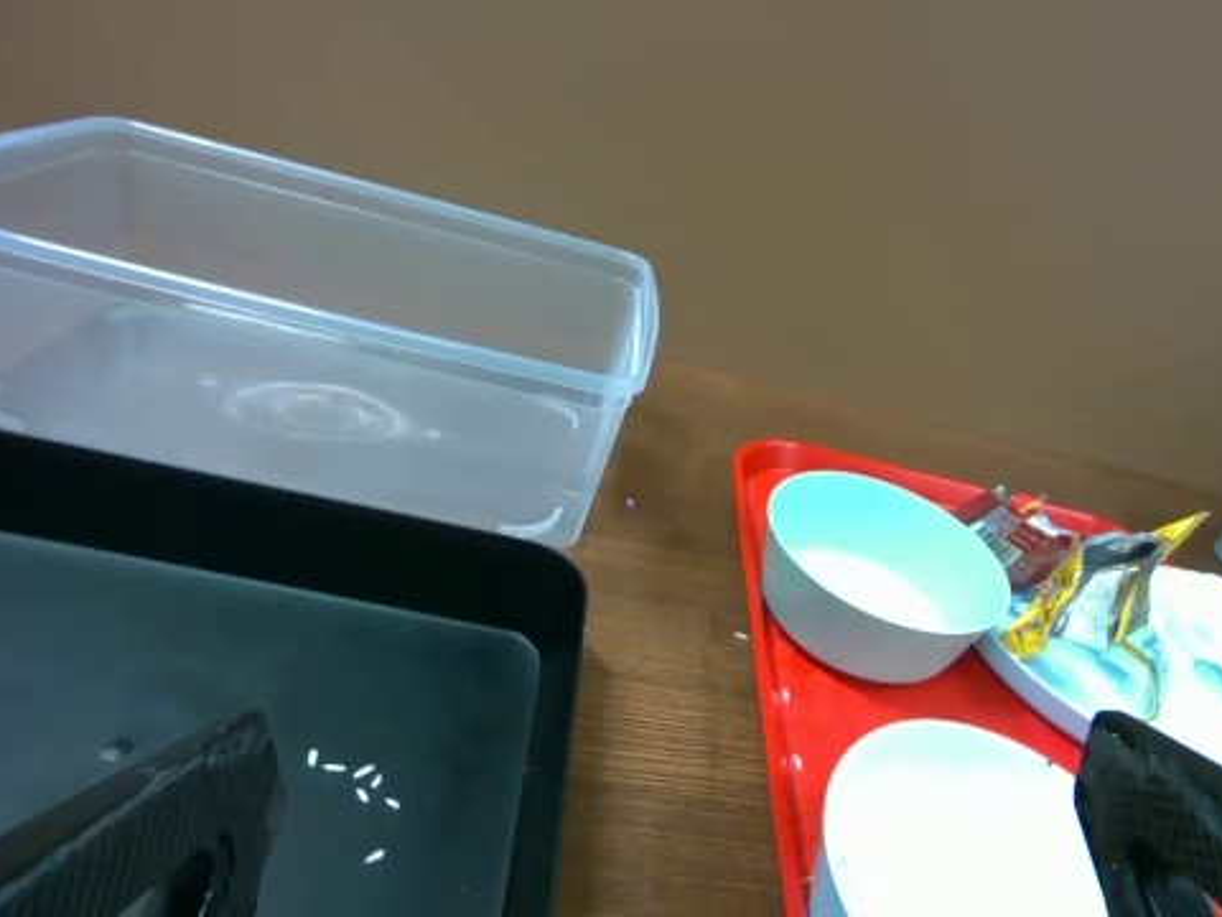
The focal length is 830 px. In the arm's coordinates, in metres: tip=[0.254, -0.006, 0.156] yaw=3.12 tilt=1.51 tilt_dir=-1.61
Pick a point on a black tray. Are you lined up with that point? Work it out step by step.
Black tray: pixel (120, 599)
Where the gripper would land if lowered vertically: below the picture
Offset right in the picture ≈ -0.164 m
Offset up in the picture ≈ 0.165 m
Picture right, in the arm's axes = (cos(yaw), sin(yaw)) = (cos(3.12), sin(3.12)) = (-1.000, 0.022)
Picture up, in the arm's axes = (-sin(yaw), cos(yaw)) = (-0.022, -1.000)
Move = offset right × picture right + offset up × picture up = -0.164 × (-1.000, 0.022) + 0.165 × (-0.022, -1.000) = (0.160, -0.169) m
Goal = tip + move = (0.254, -0.006) + (0.160, -0.169) = (0.414, -0.175) m
Distance to move = √(0.160² + (-0.169)²) = 0.233 m
Lined up (within 0.02 m)? 0.233 ≥ 0.02, so no
